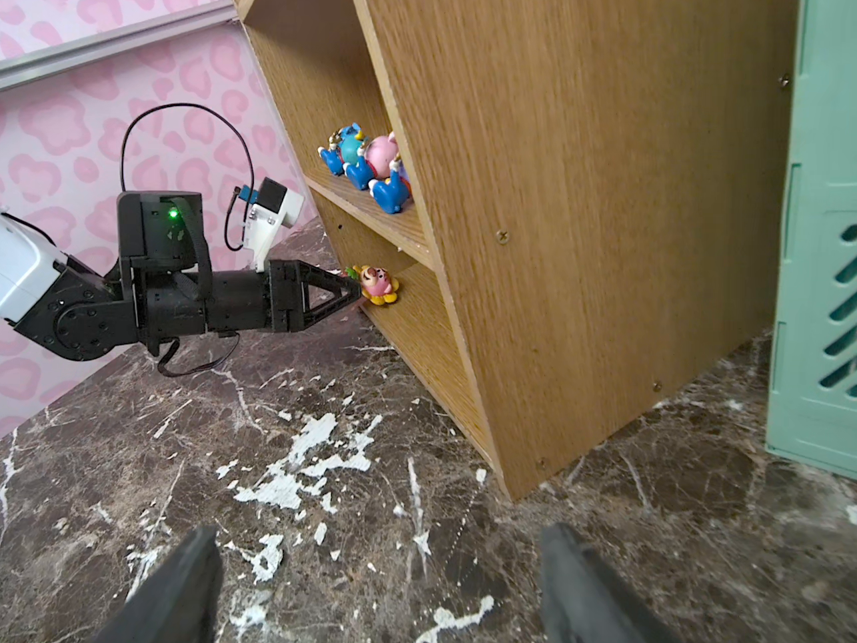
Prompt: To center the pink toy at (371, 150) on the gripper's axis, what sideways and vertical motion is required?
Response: Left by 0.008 m, then up by 0.029 m.

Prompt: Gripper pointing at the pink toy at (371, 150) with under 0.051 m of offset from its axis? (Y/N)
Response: Y.

